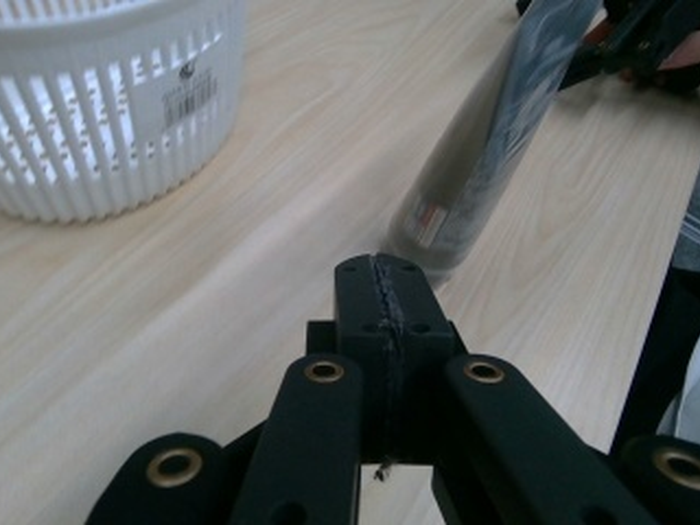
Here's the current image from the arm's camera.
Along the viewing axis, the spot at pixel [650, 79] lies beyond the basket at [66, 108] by 23.4 centimeters.
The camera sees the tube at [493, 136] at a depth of 15.8 centimeters.
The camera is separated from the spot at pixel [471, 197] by 17.7 centimeters.
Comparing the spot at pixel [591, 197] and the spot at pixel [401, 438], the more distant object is the spot at pixel [591, 197].
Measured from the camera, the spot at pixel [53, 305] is 19.0 centimeters away.
